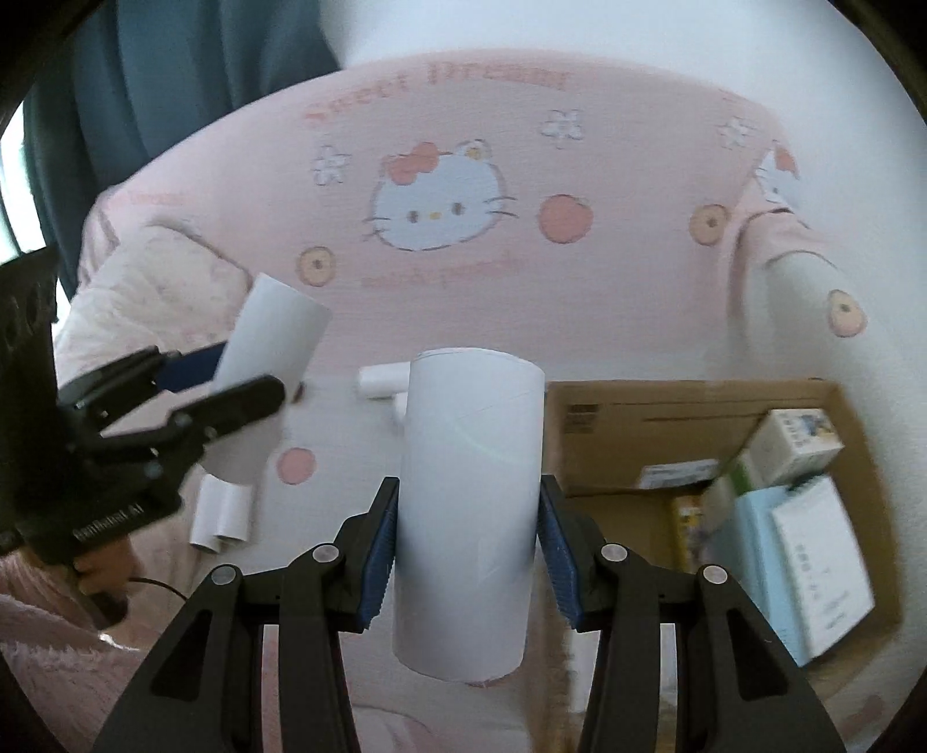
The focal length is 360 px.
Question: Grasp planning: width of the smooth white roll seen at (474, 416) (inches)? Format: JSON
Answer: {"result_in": 1.6}

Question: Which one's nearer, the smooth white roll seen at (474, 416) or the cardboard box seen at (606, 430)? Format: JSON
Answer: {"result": "smooth white roll"}

